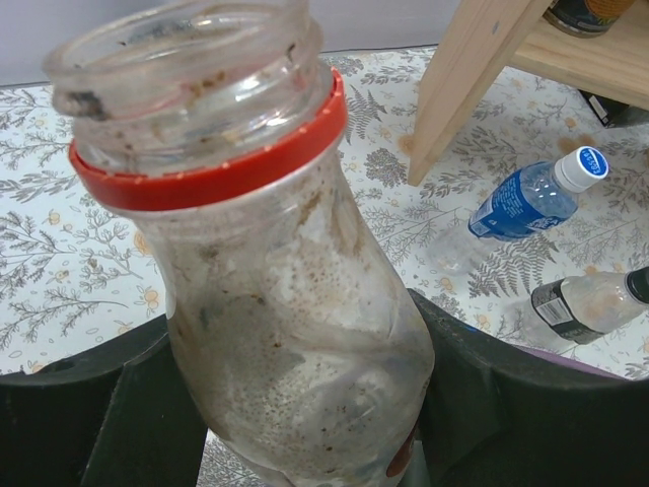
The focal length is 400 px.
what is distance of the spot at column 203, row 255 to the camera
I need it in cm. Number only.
6.9
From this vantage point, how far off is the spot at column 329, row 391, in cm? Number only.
8.0
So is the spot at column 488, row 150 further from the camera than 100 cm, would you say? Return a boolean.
false
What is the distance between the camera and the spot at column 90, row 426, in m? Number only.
0.061
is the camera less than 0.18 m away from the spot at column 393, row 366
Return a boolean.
true
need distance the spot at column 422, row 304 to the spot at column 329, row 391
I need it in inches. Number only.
2.0
